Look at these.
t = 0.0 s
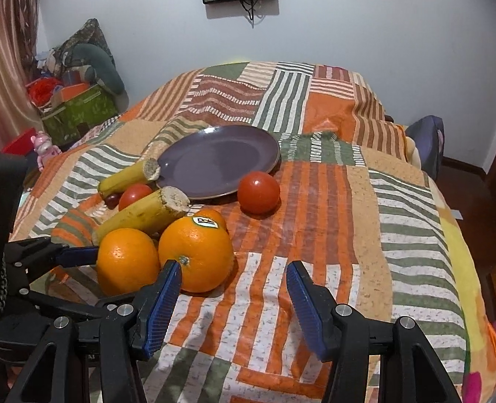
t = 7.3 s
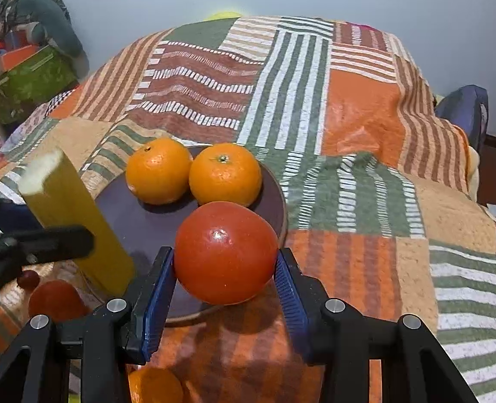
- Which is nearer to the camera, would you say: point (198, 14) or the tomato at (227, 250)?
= tomato at (227, 250)
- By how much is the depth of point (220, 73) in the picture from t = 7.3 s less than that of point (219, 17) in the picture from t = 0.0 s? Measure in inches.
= 23.9
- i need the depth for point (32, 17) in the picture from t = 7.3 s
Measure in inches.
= 31.1
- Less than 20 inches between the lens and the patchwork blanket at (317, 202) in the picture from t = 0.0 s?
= yep
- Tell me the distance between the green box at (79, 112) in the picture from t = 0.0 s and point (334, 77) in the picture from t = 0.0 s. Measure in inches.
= 57.4
